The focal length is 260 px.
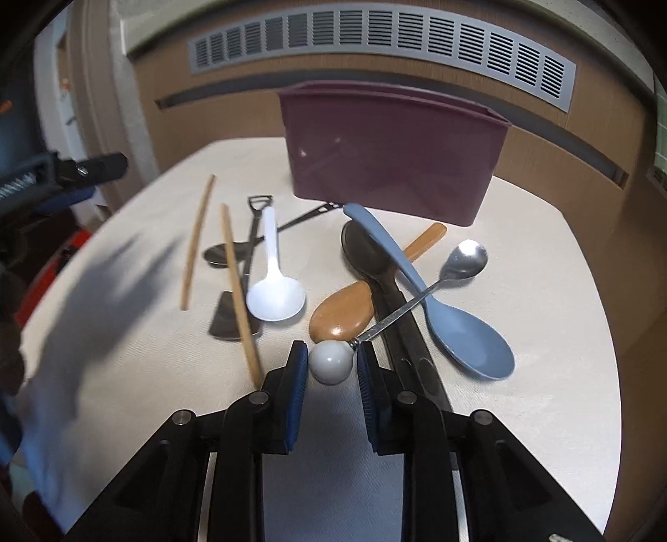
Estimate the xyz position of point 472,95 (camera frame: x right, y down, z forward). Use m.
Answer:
(0.177, -0.236, 0.220)

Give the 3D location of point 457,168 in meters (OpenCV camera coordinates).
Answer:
(0.098, -0.090, 0.170)

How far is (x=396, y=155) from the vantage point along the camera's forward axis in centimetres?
17.7

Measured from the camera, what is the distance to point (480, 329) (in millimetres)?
130

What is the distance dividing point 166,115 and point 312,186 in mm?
456

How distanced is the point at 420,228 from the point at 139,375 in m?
0.238

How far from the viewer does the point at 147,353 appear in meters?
0.129

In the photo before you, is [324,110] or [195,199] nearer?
[324,110]

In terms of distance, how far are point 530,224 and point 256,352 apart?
11.68 inches

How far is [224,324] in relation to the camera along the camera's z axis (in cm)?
14.4

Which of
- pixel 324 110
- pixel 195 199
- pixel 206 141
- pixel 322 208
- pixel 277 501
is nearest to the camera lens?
pixel 277 501

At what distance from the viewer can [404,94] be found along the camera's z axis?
19.1 centimetres

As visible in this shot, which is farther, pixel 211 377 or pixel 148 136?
pixel 148 136

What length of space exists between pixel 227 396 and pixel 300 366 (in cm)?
5.2

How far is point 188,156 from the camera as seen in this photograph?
17.45 inches

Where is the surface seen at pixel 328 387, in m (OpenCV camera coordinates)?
(-0.002, 0.052, 0.122)

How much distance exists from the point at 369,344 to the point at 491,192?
26.3 cm

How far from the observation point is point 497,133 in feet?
0.445

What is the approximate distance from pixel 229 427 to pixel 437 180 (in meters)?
0.209

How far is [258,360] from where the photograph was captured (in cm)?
12.7

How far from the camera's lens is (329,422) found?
11.0 centimetres

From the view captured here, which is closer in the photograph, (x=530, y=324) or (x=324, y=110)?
(x=530, y=324)

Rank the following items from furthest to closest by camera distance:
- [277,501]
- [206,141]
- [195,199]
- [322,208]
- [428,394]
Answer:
[206,141], [195,199], [322,208], [428,394], [277,501]
